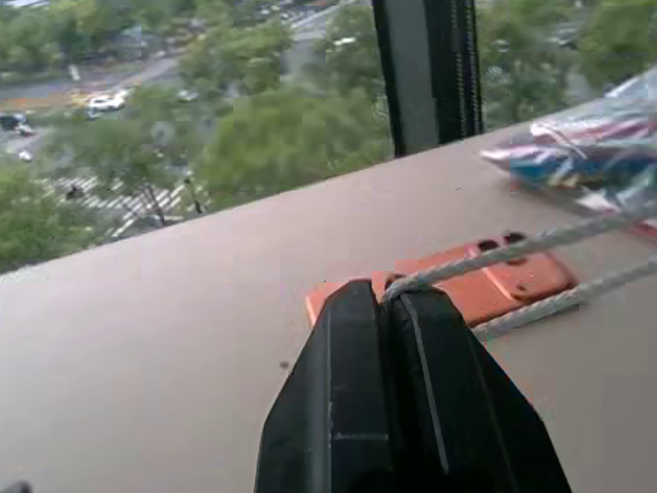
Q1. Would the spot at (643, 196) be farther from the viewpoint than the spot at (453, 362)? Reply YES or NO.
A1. YES.

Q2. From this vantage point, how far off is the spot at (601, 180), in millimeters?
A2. 420 millimeters.

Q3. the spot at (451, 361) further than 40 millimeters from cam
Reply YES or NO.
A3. YES.

